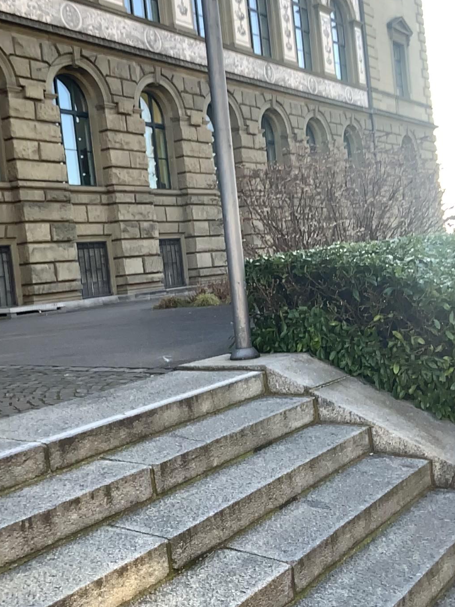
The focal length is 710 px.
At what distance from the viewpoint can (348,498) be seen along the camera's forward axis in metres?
3.28

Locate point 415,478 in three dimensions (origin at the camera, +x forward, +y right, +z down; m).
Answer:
(3.63, 0.94, 0.87)

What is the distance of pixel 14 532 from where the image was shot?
253cm

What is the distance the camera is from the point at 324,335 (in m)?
4.82

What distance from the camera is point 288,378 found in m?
4.44

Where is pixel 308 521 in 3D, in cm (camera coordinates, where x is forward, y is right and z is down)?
(305, 34, 92)

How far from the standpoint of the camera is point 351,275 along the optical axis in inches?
186

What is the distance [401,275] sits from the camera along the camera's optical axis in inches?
178

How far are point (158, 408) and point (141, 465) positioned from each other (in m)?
0.57

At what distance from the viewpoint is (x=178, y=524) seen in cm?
277

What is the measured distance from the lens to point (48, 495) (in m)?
2.72

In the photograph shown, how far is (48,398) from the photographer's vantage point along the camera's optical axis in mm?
4044

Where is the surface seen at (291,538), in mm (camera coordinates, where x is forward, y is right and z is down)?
(2897, 256, 939)
